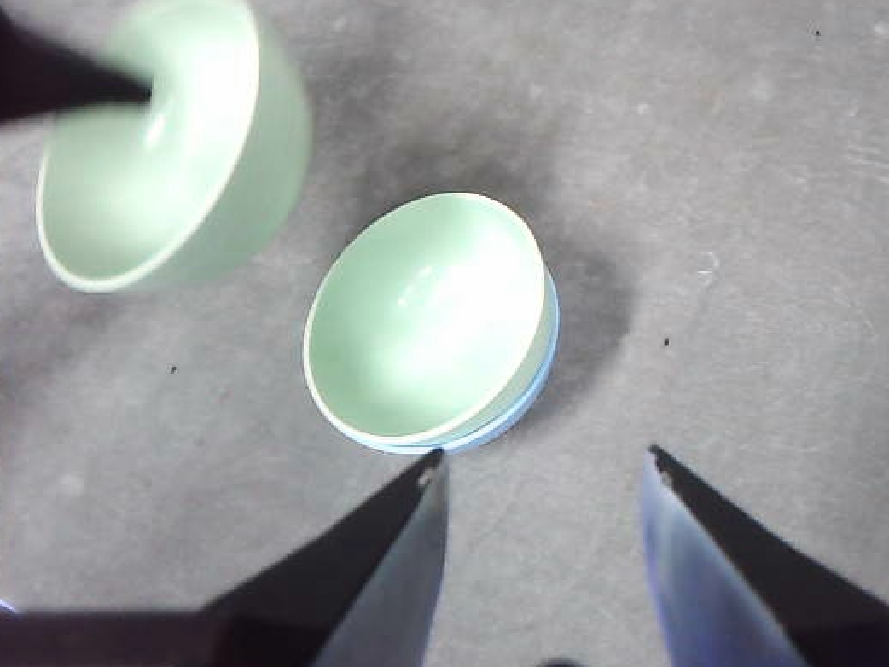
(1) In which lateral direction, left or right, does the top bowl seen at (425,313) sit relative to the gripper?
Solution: Left.
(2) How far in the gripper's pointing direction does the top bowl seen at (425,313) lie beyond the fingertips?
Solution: 11.6 in.
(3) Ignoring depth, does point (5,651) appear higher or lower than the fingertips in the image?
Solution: Lower.
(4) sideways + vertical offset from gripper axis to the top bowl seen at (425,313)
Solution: Left: 2.7 in, then down: 3.3 in.
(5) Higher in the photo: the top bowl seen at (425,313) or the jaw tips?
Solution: The top bowl seen at (425,313).
